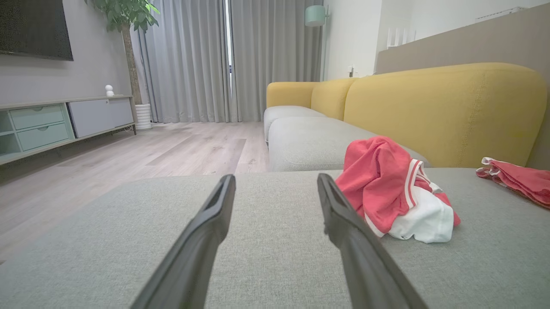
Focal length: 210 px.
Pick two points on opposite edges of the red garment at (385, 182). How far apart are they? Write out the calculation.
Physical span ~ 14.6 cm
Opposite edges: (355, 140), (407, 212)
Span in the image = sqrt((407 - 355)**2 + (212 - 140)**2) = 89 px
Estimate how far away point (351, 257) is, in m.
0.070
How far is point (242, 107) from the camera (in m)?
3.764
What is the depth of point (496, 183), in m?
0.455
